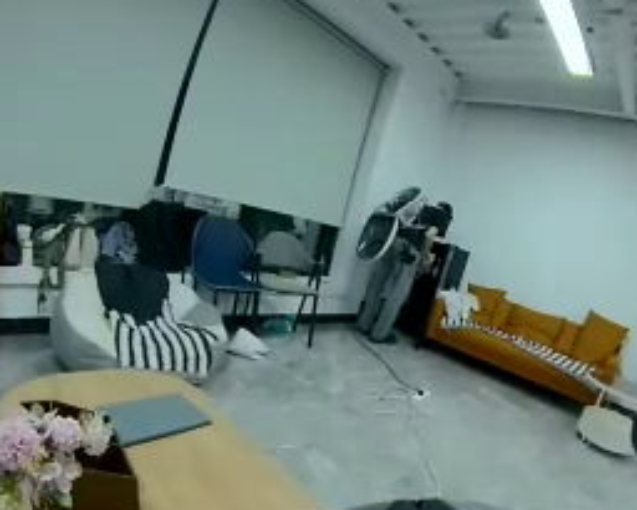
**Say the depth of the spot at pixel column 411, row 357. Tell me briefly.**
2.89 m.

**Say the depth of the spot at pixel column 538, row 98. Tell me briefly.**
3.01 m.

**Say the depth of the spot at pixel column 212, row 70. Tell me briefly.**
2.42 m.

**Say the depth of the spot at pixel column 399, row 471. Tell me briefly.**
1.36 m.

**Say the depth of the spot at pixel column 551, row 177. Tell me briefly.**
2.95 m.

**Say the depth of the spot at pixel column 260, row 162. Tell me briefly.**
2.82 m.

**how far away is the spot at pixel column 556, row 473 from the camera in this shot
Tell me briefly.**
About 1.40 m from the camera.

